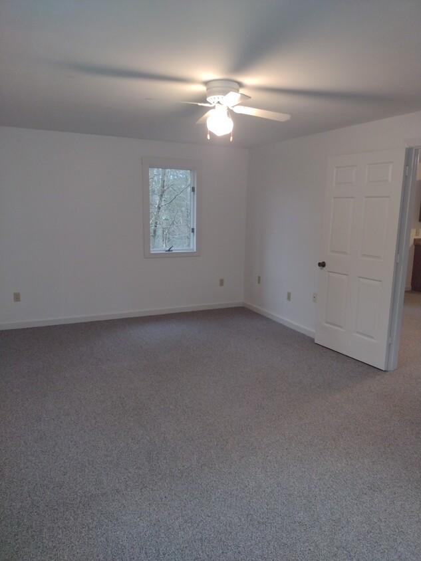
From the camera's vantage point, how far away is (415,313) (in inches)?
216

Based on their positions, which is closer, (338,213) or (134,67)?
(134,67)

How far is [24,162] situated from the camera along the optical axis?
172 inches

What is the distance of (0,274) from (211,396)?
9.83 ft

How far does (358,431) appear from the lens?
262 centimetres

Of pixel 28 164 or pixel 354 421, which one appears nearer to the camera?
pixel 354 421

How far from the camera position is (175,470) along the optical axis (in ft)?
7.24

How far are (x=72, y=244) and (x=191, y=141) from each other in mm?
1999

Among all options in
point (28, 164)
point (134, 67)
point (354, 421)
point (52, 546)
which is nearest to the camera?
point (52, 546)

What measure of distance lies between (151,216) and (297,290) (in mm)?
2179

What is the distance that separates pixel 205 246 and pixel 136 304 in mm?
1287

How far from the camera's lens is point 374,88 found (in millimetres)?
2562

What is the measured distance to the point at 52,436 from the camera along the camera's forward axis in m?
2.51

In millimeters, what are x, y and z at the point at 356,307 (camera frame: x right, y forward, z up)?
(1460, 3803, -270)

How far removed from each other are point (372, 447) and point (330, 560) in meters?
0.96

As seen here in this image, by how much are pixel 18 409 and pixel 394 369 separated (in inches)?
130

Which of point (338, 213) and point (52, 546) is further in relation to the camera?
point (338, 213)

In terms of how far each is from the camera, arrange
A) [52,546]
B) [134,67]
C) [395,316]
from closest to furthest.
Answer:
[52,546] → [134,67] → [395,316]

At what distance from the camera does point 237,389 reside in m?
3.21

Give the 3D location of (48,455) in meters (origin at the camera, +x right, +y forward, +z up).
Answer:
(-0.99, 2.31, -1.07)

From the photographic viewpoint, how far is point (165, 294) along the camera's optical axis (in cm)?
535

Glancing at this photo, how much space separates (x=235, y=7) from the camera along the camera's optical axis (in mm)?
1580

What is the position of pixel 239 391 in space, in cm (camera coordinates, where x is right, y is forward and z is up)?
(24, 317, -93)
